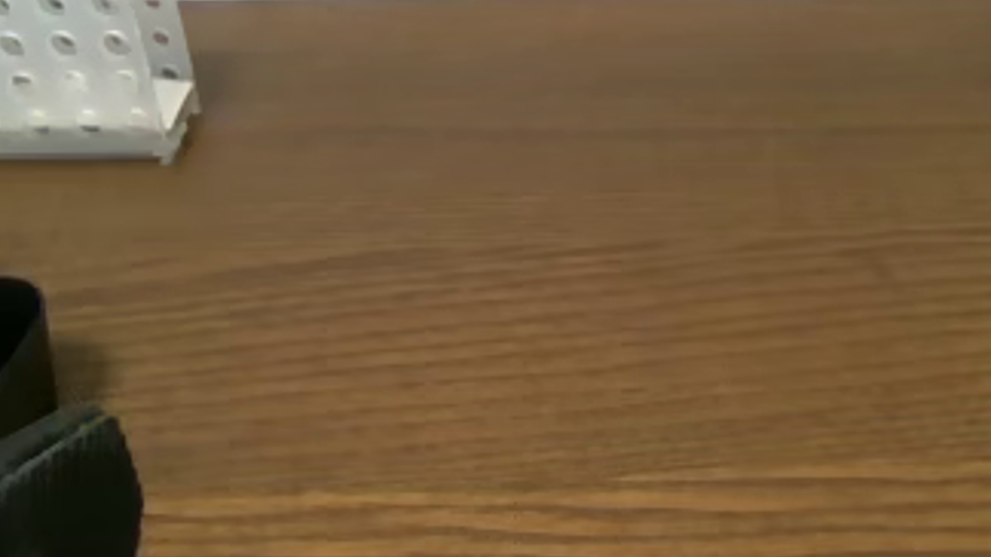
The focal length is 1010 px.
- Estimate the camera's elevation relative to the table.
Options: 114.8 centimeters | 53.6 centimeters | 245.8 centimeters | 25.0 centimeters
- 25.0 centimeters
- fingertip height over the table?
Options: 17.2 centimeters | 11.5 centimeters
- 17.2 centimeters
